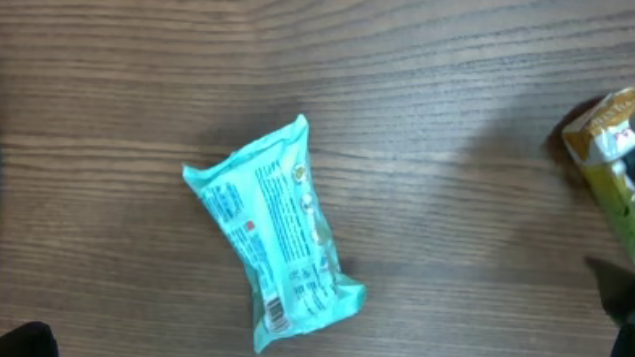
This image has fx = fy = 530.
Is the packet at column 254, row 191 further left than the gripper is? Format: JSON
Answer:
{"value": true}
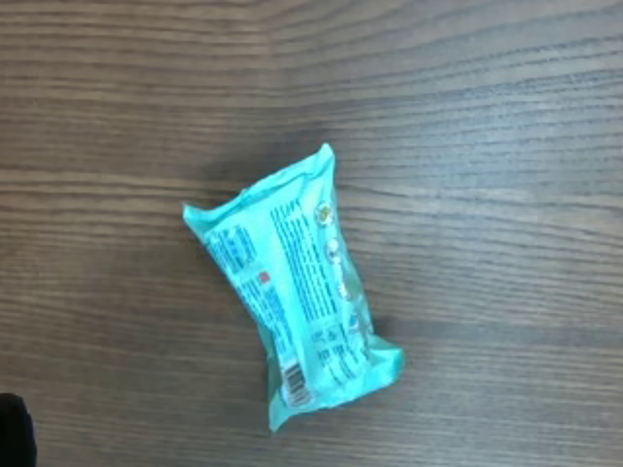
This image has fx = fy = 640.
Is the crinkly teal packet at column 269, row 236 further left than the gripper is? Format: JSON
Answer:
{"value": true}
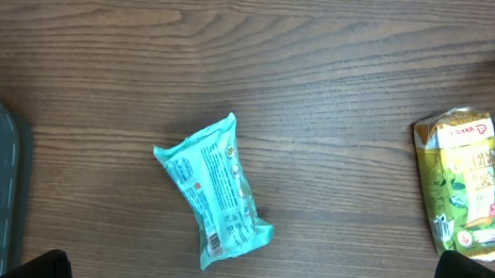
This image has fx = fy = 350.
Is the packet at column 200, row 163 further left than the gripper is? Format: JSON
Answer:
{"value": true}
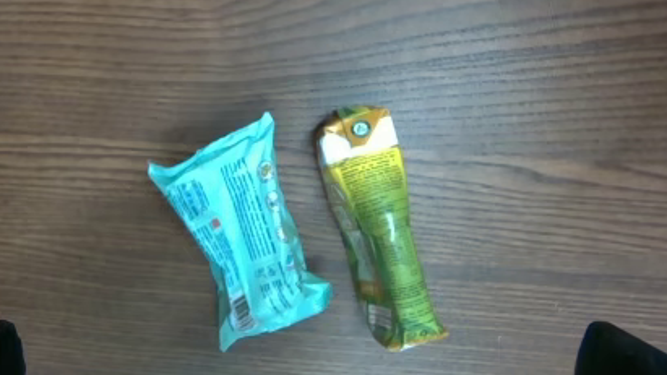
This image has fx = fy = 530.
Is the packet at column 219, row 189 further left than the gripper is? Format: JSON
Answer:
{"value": true}
